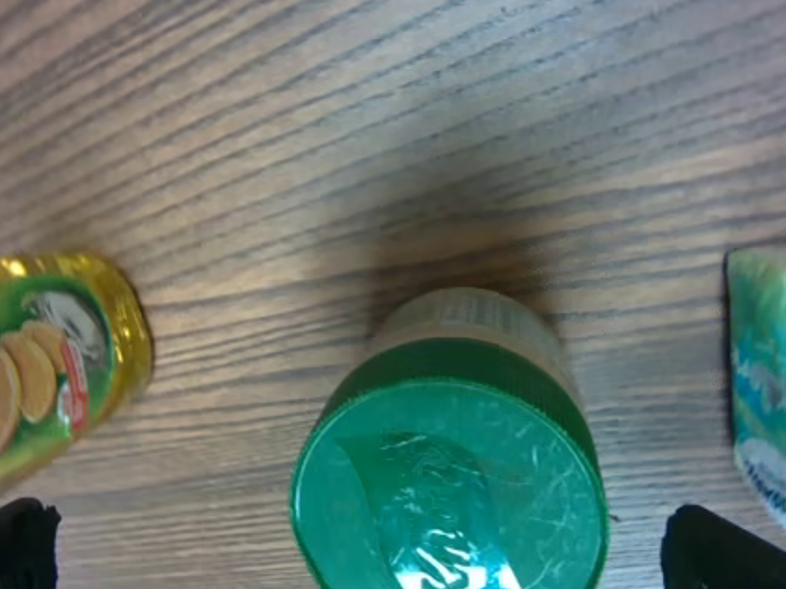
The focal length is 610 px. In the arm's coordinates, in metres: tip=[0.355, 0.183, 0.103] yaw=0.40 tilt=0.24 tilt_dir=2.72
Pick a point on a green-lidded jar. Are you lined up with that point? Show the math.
Green-lidded jar: at (447, 502)
Where the gripper would land: (397, 452)
Gap right in the image ≈ 0.010 m
Gap up in the image ≈ -0.011 m
Image right, in the arm's axes = (cos(yaw), sin(yaw)) = (cos(0.40), sin(0.40)) = (0.921, 0.389)
Image up, in the arm's axes = (-sin(yaw), cos(yaw)) = (-0.389, 0.921)
Move = gap right × image right + gap up × image up = 0.010 × (0.921, 0.389) + (-0.011) × (-0.389, 0.921) = (0.013, -0.006) m
New position = tip + move = (0.355, 0.183) + (0.013, -0.006) = (0.368, 0.177) m
Distance to move = √(0.013² + (-0.006)²) = 0.014 m
Lined up (within 0.02 m)? 0.014 < 0.02, so yes
